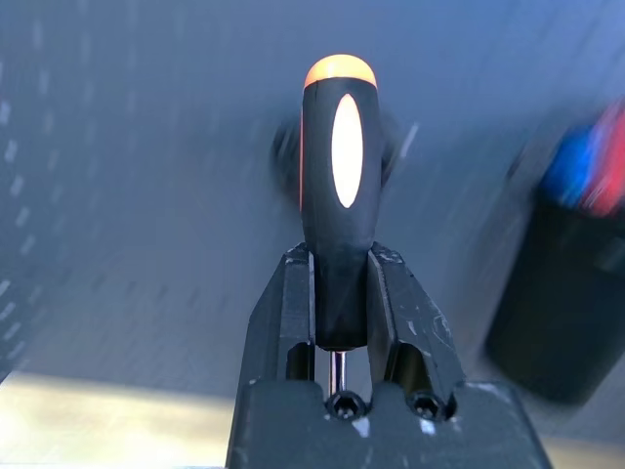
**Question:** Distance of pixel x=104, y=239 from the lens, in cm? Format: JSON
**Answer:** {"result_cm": 27.7}

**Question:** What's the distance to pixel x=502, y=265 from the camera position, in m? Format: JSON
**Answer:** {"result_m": 0.299}

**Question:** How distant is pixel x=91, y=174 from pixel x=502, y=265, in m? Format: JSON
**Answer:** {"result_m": 0.302}

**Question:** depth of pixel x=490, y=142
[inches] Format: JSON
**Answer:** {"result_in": 9.6}

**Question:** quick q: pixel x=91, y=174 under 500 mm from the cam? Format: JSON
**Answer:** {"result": true}

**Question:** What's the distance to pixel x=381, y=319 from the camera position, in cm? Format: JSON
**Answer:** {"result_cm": 9.1}

